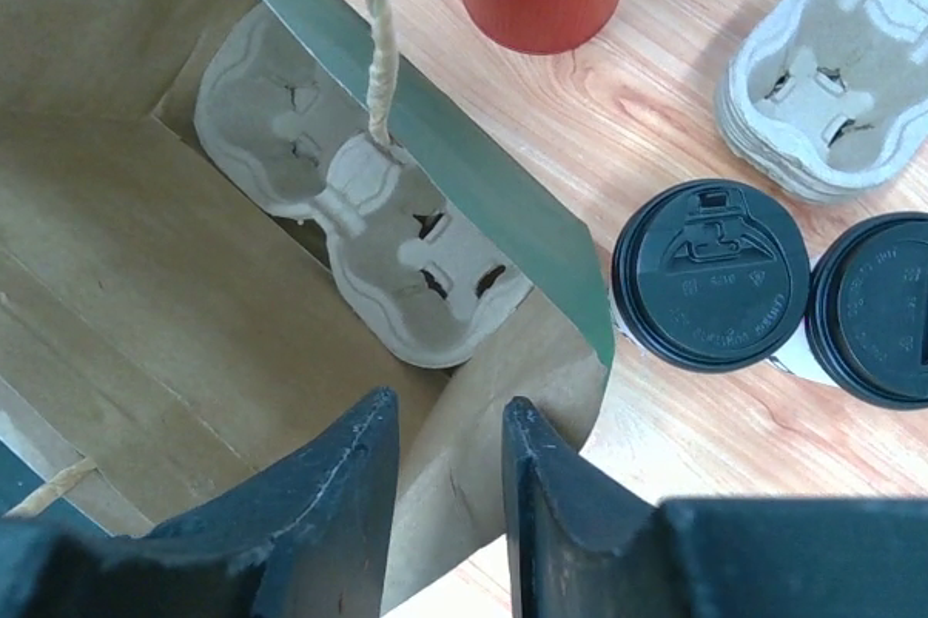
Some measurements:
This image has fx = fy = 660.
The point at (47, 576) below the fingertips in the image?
yes
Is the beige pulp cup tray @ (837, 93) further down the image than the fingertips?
no
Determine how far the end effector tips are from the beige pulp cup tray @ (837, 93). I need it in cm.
35.2 centimeters
